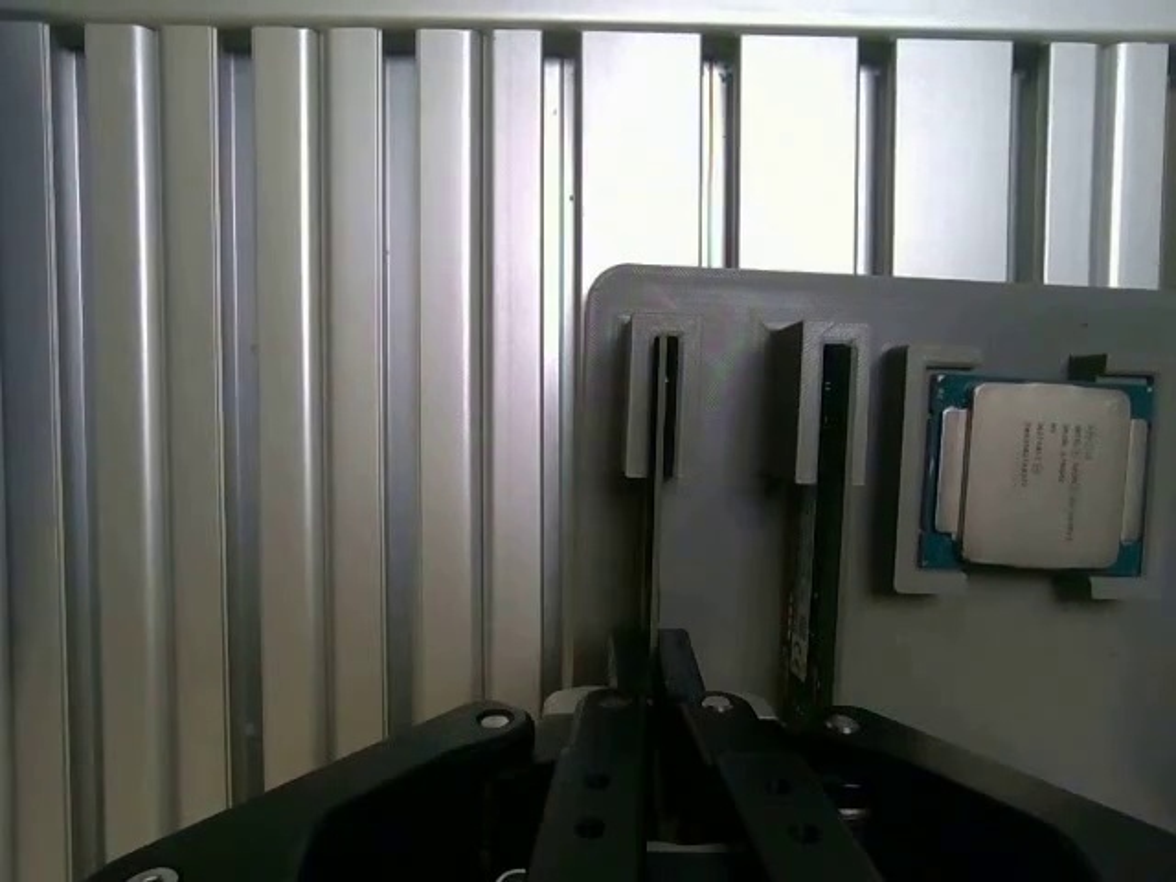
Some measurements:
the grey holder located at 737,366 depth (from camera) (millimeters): 174
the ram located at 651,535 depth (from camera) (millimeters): 165
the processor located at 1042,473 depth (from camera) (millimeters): 162
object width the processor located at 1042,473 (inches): 2.0
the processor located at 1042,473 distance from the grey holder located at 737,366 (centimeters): 7.3
